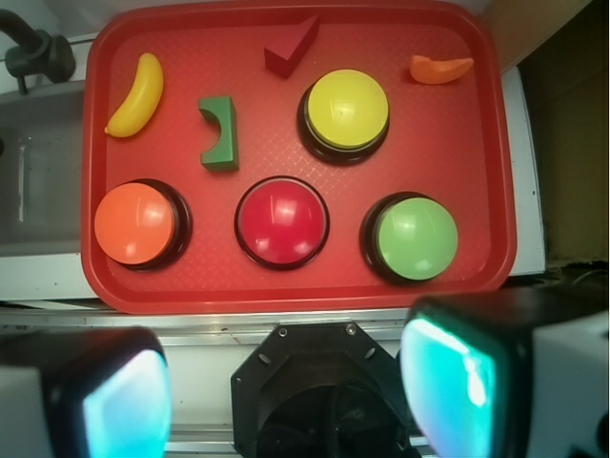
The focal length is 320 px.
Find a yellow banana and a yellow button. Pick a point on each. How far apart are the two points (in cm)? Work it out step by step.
Yellow banana: at (136, 93), depth ≈ 29.7 cm
Yellow button: at (348, 109), depth ≈ 28.0 cm
Difference in the image plane ≈ 20.3 cm
Depth difference = 29.7 - 28.0 = 1.7 cm
Distance = √(difference in the image plane² + depth difference²) = √(20.3² + 1.7²) = 20.4 cm
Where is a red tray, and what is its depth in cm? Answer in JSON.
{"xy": [287, 291], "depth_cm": 30.7}
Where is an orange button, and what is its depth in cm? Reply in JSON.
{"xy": [136, 222], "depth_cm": 27.4}
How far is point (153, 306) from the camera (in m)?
0.30
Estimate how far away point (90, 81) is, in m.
0.30
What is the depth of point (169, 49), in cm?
31.8
